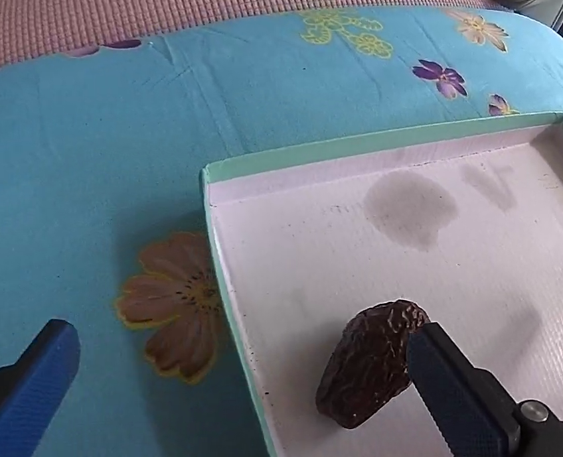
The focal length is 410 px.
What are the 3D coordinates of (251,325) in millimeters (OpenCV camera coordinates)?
(-13, 43, 177)

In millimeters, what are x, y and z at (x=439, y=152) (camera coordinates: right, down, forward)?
(100, -46, 241)

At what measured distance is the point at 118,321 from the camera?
0.17 meters

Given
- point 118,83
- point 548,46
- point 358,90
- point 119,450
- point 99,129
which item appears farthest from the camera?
point 548,46

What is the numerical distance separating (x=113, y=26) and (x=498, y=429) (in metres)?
0.38

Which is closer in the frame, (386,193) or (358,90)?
(386,193)

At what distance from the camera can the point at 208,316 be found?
0.18 m

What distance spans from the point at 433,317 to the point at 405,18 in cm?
28.7

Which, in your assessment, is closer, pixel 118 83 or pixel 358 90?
pixel 118 83

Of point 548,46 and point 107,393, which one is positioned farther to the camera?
point 548,46

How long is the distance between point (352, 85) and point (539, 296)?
188 millimetres

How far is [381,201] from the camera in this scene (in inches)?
8.75

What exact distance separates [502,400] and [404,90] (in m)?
0.25

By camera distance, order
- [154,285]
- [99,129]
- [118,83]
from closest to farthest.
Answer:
[154,285] → [99,129] → [118,83]

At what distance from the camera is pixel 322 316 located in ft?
0.60

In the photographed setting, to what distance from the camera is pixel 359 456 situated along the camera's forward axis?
152 mm

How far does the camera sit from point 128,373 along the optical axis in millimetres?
159

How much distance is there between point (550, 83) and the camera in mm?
332

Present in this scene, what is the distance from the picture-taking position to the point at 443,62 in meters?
0.31

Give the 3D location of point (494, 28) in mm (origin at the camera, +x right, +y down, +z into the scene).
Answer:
(246, -218, 372)

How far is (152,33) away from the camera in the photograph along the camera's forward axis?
318 millimetres

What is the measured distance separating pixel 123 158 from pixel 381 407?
184 mm

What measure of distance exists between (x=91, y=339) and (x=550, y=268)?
26.1 centimetres
